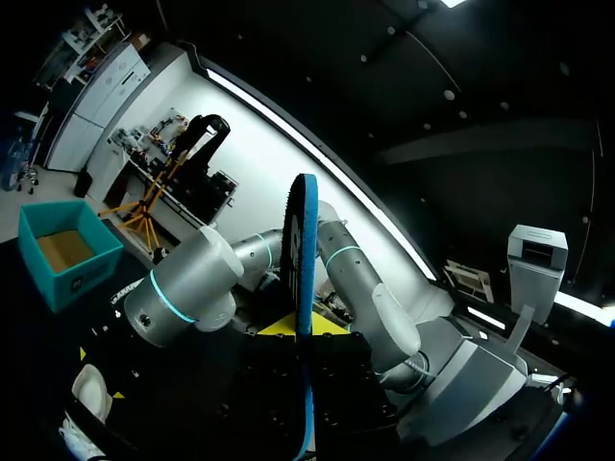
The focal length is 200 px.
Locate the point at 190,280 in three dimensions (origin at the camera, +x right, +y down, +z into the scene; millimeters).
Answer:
(-144, 57, 220)

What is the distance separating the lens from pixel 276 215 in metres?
3.10

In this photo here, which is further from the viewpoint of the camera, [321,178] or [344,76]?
[321,178]

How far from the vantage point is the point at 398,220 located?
3.38 meters

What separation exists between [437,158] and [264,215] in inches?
105.13

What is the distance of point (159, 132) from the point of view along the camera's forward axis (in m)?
2.35

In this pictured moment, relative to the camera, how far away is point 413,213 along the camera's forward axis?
3390mm

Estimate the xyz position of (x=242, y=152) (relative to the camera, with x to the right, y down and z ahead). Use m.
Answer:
(-0.971, -1.275, 2.825)

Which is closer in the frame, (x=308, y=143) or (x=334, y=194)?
(x=308, y=143)

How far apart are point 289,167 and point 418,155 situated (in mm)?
1925

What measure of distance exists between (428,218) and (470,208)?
3.609ft

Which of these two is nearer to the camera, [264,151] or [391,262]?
[264,151]

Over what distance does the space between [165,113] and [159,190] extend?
1640 millimetres

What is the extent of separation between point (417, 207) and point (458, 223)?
34.04 inches

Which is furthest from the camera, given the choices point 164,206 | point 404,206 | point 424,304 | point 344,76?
point 424,304

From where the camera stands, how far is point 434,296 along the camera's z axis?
4185 millimetres

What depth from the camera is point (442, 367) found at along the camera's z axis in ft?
1.09

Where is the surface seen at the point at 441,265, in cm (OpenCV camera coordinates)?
(303.8, 67.7, 379.1)

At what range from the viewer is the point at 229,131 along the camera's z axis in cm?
199.0

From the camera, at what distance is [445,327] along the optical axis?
41.4cm

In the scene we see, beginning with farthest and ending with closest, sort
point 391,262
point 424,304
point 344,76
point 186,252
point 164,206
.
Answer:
point 424,304, point 391,262, point 164,206, point 344,76, point 186,252

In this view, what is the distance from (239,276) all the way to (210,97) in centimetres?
360.5

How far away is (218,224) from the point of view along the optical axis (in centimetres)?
283.5
